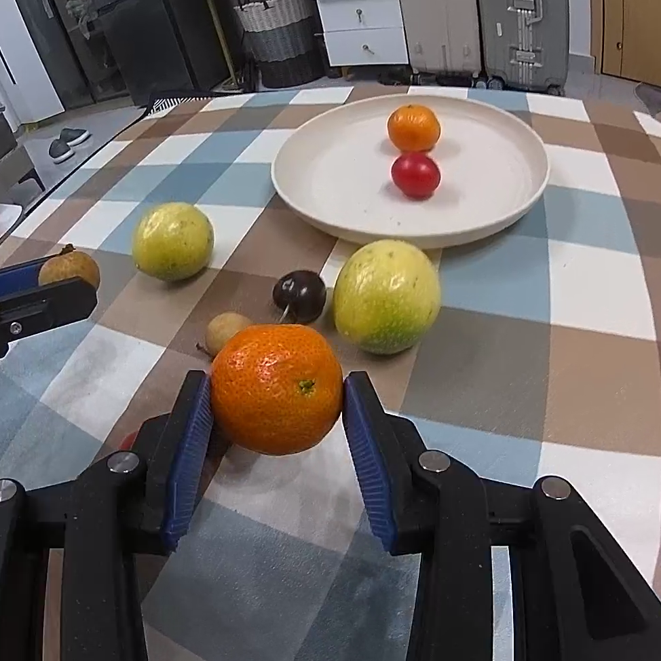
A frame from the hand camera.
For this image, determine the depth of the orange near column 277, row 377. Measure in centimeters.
11.0 cm
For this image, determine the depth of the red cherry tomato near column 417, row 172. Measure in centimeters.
24.7 cm
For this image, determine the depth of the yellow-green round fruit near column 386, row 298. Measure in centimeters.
16.3 cm
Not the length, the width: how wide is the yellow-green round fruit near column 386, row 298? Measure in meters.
0.045 m
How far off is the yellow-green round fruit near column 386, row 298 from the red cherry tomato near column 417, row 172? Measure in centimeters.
12.2 cm
